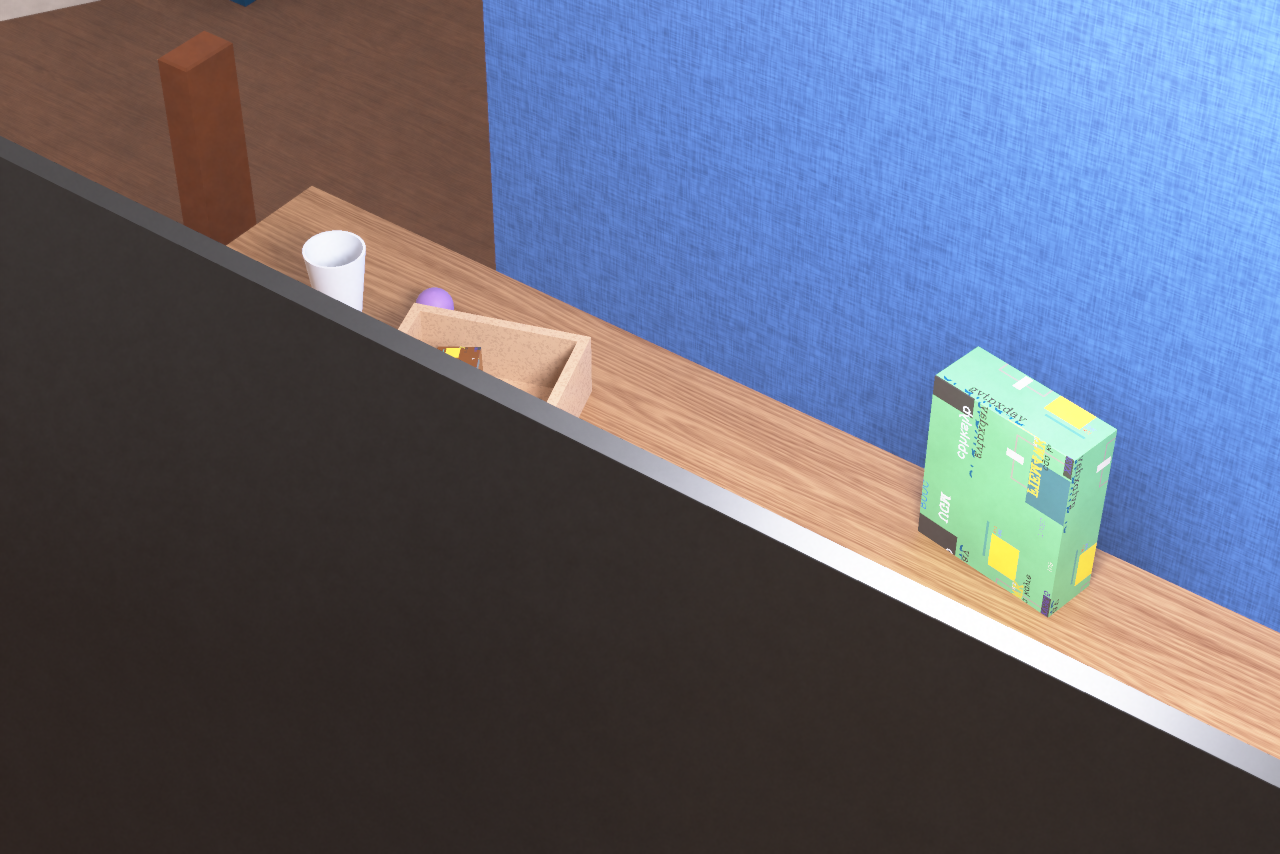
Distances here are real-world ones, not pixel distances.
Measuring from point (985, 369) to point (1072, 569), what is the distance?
21.2 cm

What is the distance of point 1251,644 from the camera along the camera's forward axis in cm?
225.1

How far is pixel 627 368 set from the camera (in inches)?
100.77

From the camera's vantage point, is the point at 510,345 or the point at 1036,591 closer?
the point at 1036,591

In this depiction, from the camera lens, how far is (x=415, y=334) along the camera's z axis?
251.5 cm

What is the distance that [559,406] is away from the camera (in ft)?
7.911

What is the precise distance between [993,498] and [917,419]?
2.185 feet

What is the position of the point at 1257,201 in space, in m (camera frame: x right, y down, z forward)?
(0.640, -0.234, 2.431)

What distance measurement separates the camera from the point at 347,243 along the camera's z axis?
2.607 meters

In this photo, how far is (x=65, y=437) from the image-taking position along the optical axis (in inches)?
80.14

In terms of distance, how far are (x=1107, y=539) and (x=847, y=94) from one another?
2.055 feet

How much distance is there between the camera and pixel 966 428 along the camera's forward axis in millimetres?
2234

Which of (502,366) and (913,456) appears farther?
(913,456)

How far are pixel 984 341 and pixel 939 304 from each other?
69 mm

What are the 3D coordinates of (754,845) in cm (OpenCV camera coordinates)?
(8.5, 30.9, 173.3)

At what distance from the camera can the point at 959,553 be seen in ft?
7.655

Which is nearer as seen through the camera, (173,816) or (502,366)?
(173,816)

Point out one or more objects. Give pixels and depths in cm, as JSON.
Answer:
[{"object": "cup", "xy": [337, 265], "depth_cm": 262.5}]
